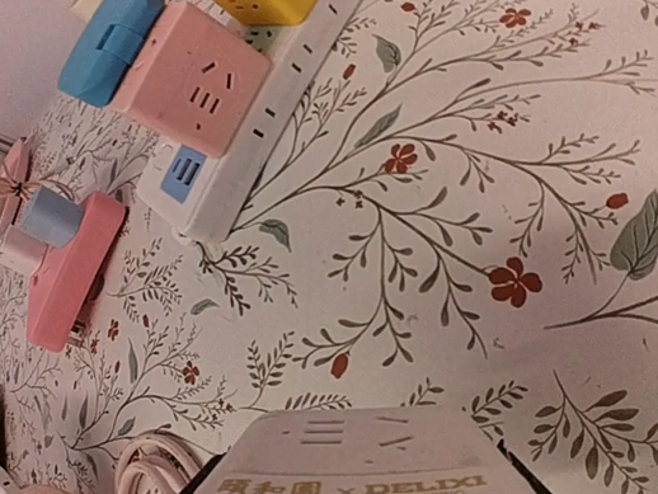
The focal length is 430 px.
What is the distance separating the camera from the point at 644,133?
12.8cm

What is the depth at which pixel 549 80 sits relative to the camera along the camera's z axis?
0.156 metres

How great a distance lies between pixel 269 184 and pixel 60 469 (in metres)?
0.334

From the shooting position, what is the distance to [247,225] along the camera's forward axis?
9.21 inches

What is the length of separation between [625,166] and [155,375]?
0.272 metres

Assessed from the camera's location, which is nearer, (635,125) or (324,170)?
(635,125)

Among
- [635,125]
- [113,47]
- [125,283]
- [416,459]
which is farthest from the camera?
[125,283]

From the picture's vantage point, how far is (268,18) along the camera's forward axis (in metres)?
0.215

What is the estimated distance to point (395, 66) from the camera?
0.670 ft

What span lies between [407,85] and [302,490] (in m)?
0.182

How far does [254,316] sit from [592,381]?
6.14 inches

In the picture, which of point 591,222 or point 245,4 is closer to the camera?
point 591,222

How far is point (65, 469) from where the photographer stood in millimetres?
307

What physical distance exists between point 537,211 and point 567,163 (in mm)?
23

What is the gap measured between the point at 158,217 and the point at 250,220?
9.8 cm

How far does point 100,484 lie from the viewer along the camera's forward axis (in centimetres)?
26.7

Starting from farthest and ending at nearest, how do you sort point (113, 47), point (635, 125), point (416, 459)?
point (113, 47) > point (635, 125) > point (416, 459)

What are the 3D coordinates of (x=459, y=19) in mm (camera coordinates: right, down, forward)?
(63, -114, 190)

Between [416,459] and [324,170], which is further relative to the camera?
[324,170]

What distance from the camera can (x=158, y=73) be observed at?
171 millimetres

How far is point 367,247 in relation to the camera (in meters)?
0.186

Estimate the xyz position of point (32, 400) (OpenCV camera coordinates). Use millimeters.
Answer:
(-328, 164, 380)

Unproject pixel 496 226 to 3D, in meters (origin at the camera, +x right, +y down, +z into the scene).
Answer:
(0.063, -0.008, 0.155)
